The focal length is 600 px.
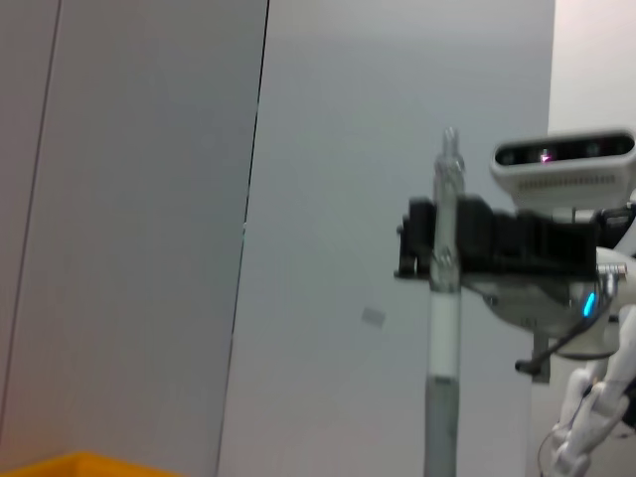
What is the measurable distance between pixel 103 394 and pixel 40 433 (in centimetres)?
8.5

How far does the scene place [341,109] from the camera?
867mm

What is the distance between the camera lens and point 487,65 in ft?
2.701

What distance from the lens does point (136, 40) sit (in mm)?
613

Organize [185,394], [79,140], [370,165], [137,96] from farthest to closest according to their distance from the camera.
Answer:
[370,165] > [185,394] > [137,96] > [79,140]

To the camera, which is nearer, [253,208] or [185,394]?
[185,394]

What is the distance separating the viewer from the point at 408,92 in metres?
0.847

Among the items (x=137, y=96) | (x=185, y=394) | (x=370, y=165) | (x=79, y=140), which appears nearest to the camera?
(x=79, y=140)

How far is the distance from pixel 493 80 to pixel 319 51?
251 millimetres

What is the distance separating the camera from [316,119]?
2.870 feet

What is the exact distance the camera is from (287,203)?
0.868 metres

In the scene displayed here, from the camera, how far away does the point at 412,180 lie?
82.7cm

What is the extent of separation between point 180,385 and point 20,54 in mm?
420

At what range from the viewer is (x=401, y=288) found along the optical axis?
812 millimetres

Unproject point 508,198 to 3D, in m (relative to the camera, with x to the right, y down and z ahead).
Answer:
(0.257, -0.056, 0.794)

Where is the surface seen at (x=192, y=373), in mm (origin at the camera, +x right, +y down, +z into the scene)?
(-150, 166, 763)

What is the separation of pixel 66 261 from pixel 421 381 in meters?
0.473

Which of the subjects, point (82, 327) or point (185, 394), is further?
point (185, 394)

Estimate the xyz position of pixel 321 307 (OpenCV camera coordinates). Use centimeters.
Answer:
(1.4, 9.2, 83.8)

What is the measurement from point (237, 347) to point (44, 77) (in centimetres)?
47.6

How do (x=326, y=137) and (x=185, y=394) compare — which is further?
(x=326, y=137)

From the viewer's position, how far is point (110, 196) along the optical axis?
0.586 m

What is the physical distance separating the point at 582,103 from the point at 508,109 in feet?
7.491
